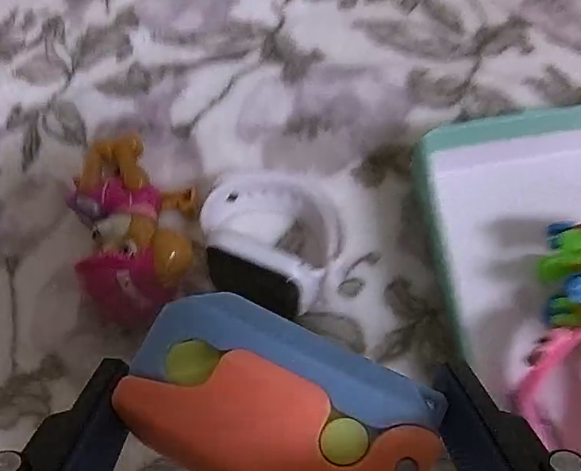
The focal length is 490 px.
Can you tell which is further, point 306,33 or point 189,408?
point 306,33

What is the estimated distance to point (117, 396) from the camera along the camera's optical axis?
9.9 centimetres

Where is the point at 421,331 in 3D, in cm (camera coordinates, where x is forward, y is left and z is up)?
(17.5, -4.9, -3.6)

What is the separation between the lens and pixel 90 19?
26.2 cm

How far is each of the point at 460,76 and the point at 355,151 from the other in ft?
0.219

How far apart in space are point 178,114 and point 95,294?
0.336 feet

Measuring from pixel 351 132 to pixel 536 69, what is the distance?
0.108 m

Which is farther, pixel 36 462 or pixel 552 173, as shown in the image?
pixel 552 173

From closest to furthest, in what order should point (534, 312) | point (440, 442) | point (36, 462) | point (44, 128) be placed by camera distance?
point (36, 462) < point (440, 442) < point (534, 312) < point (44, 128)

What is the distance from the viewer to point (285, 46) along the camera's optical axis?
23.6 cm

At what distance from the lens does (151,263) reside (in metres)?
0.163

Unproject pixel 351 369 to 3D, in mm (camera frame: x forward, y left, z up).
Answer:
(102, -13, -29)

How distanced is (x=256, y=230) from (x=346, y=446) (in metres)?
0.114

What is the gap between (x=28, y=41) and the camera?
265 mm

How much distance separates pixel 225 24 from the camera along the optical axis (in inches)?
9.62

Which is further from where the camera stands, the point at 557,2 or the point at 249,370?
the point at 557,2

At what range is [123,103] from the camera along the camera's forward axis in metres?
0.229

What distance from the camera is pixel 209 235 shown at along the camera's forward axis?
6.50 inches

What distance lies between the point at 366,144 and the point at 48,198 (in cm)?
15.1

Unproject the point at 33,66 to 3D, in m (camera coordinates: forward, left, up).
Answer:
(0.234, 0.143, 0.095)

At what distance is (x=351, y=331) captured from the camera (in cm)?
17.8

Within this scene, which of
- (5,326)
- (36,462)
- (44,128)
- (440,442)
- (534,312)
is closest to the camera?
(36,462)

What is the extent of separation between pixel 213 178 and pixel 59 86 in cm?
11.5
